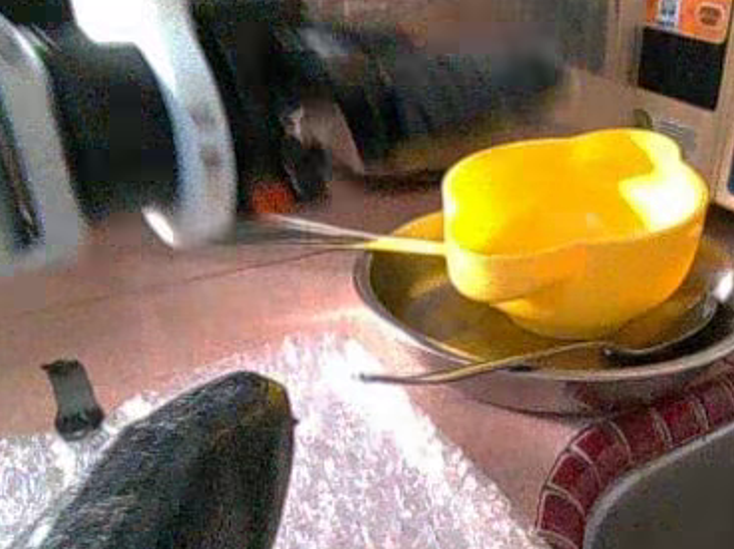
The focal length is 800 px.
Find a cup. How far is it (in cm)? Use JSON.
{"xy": [577, 223], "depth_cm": 37.2}
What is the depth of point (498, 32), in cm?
43.7
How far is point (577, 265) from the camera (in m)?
0.28
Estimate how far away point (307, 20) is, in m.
0.23
